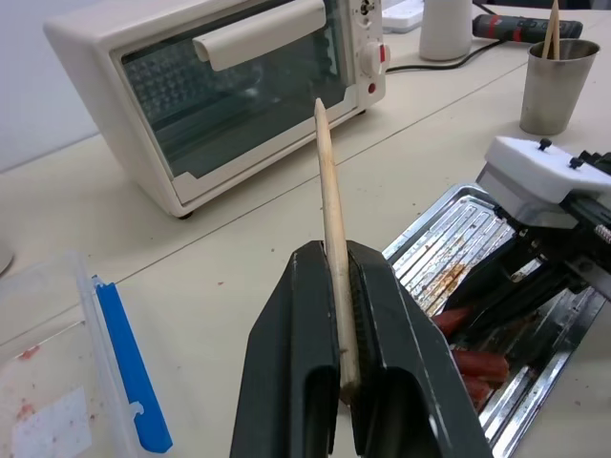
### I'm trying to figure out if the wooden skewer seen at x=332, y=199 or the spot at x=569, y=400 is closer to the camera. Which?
The wooden skewer seen at x=332, y=199.

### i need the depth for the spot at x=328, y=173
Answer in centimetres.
About 12.1 centimetres.

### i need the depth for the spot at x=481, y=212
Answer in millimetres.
The spot at x=481, y=212 sits about 332 millimetres away.

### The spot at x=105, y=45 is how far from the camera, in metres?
Depth: 0.278 metres.

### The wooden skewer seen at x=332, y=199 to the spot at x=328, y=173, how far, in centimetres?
1.8 centimetres

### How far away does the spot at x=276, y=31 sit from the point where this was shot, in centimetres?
Somewhere near 32.2 centimetres.

